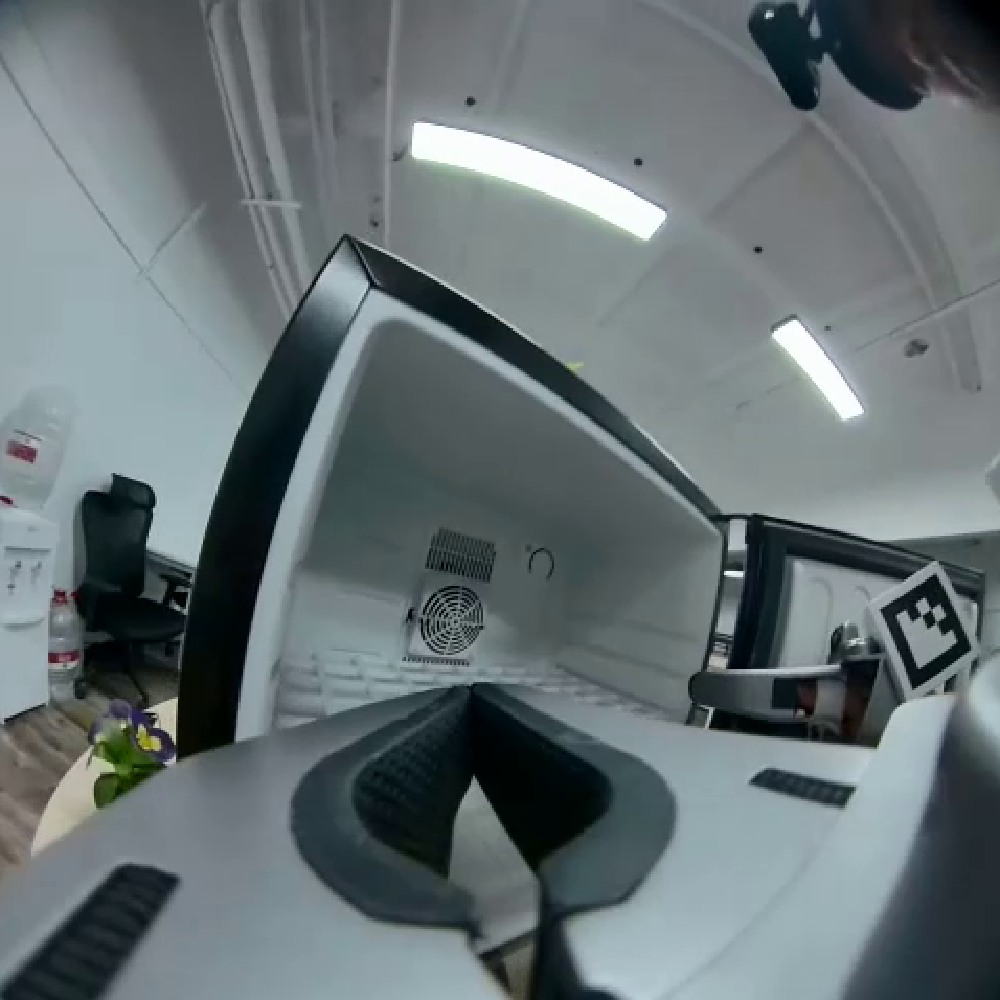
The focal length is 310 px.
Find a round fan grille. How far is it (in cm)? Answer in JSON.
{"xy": [455, 611], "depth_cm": 35.7}
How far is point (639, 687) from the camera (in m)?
0.31
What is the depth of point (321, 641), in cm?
28.8
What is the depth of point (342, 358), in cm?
10.3
